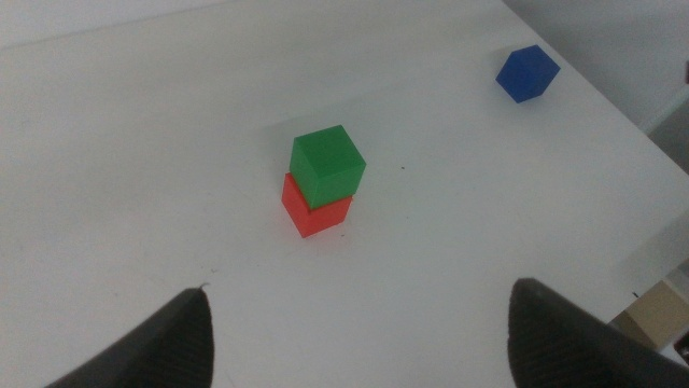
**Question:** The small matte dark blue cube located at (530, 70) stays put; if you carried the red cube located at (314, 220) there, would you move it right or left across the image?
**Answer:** right

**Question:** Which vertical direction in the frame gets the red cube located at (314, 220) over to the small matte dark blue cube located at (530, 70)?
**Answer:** up

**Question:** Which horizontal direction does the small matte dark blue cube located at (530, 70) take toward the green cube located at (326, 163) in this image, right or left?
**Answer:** left

